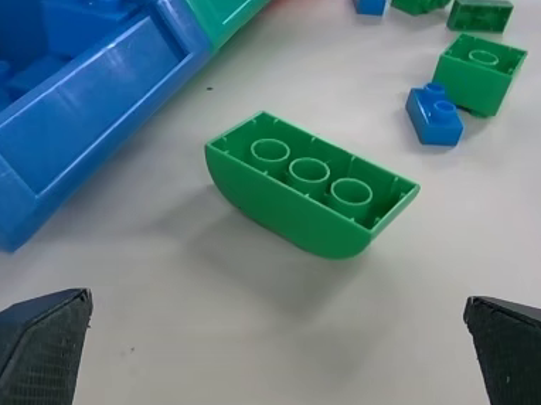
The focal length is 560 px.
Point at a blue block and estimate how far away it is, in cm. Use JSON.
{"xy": [434, 118], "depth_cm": 23.5}
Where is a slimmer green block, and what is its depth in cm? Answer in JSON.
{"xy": [305, 189], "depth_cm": 17.8}
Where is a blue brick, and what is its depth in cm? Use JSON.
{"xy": [78, 19], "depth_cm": 20.1}
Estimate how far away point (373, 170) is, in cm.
18.2
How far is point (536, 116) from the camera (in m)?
0.261
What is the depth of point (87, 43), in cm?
20.6
